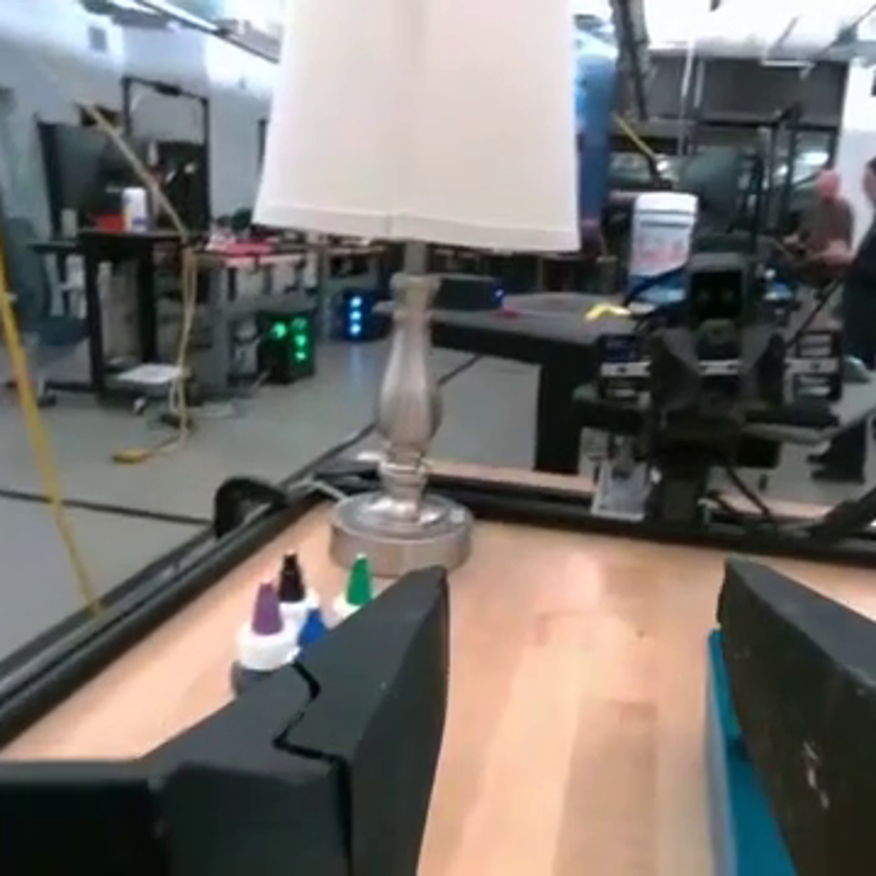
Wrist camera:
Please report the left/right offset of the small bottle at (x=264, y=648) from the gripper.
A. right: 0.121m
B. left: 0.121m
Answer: B
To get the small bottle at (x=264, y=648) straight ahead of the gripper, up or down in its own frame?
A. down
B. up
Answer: A
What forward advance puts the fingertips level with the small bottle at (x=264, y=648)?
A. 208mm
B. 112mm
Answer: A
